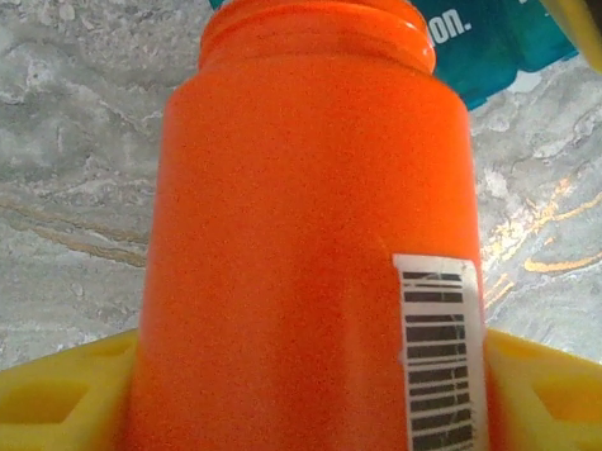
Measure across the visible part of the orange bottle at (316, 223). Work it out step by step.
Actual span ~ 4.5 cm
Edges: (155, 223), (475, 223)
Span in pixels = 475 - 155 = 320 px
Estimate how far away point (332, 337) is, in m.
0.056
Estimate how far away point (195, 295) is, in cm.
6.0
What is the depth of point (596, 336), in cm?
15.3
